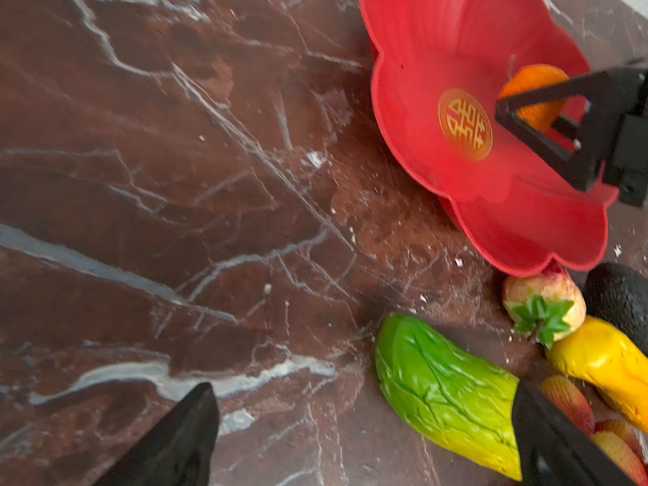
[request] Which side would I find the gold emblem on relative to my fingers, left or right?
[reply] right
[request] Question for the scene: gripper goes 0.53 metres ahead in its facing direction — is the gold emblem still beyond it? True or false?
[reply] false
